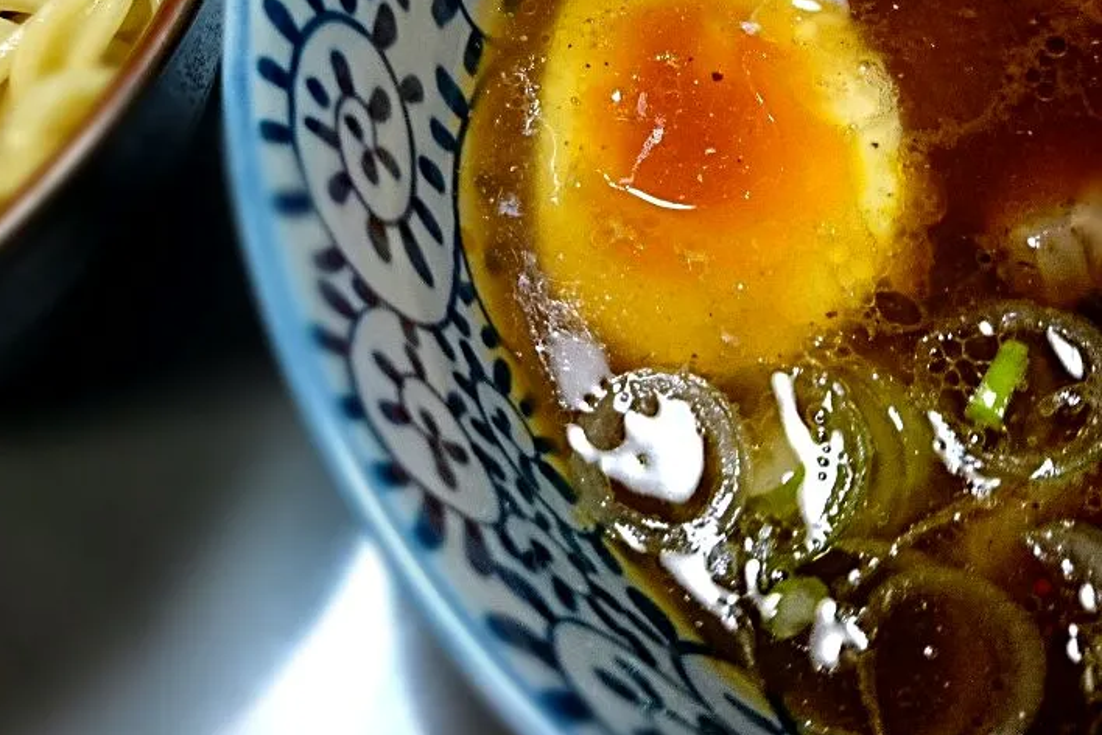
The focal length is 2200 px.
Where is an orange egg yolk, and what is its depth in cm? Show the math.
Position in the image: (708, 130)
Edge pixels: (612, 58), (817, 207)
Apparent size = √((817 − 612)² + (207 − 58)²) = 253 px
Physical size ≈ 2.9 cm
Depth = focal length × physical size / apparent size = 2200 × 2.9 / 253 = 25.2 cm
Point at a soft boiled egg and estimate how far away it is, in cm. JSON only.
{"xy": [713, 150], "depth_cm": 25.3}
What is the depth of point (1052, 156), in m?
0.257
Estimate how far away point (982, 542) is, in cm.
23.5
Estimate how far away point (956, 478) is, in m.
0.238
